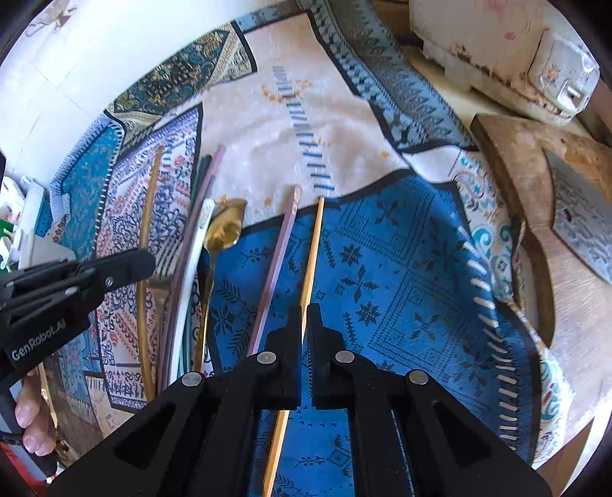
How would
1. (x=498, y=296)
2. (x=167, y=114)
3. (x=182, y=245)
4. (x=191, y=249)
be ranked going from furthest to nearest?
(x=167, y=114), (x=182, y=245), (x=191, y=249), (x=498, y=296)

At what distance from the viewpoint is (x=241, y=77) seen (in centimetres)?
23.2

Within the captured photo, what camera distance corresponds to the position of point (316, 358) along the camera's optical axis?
79 millimetres

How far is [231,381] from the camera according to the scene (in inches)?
2.59

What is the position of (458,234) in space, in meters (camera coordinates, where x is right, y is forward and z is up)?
(0.089, 0.109, 0.010)

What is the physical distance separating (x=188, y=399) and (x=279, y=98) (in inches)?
9.30

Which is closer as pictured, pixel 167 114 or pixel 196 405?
pixel 196 405

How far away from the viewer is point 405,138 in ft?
0.503

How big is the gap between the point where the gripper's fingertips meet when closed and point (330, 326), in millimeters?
20

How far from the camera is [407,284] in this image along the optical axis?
131 millimetres

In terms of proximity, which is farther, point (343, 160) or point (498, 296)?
point (343, 160)

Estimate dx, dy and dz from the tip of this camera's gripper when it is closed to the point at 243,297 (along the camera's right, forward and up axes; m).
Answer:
(-0.038, 0.024, 0.007)

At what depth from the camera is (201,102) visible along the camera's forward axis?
229mm

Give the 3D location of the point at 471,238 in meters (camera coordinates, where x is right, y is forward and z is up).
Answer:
(0.115, 0.127, 0.010)

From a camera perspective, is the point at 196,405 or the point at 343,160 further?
the point at 343,160

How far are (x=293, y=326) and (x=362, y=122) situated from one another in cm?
16.0

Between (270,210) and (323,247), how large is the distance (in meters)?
0.048

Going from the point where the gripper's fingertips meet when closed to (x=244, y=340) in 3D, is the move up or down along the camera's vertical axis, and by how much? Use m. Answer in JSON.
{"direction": "down", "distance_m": 0.021}

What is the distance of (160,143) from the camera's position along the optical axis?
23.2 cm

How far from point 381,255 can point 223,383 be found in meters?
0.113

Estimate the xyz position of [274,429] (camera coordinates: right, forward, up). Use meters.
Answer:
(-0.016, 0.124, -0.117)

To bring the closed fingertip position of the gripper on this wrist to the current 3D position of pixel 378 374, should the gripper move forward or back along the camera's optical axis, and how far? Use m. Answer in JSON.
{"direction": "back", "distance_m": 0.062}

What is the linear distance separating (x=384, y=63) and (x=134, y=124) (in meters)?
0.377

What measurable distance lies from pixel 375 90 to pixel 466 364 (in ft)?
0.783

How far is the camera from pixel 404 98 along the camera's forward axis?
0.169 m

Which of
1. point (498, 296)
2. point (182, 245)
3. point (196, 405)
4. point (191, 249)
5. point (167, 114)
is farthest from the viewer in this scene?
point (167, 114)

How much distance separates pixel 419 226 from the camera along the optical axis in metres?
0.130
